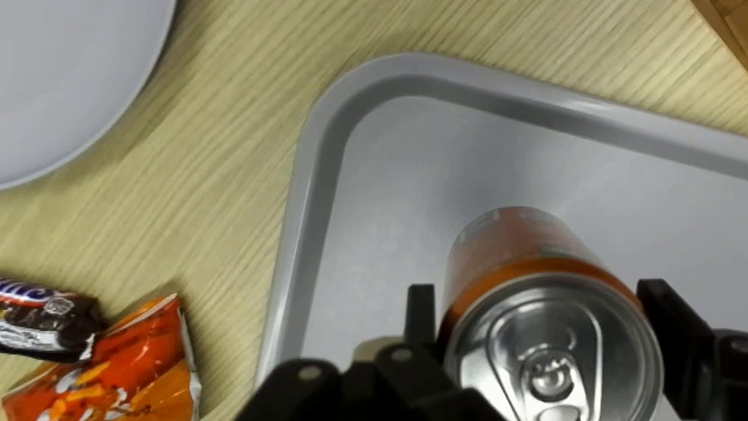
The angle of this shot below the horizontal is 74°.
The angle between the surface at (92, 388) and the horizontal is 38°.
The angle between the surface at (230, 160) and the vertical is 90°.
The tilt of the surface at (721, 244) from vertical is 89°.
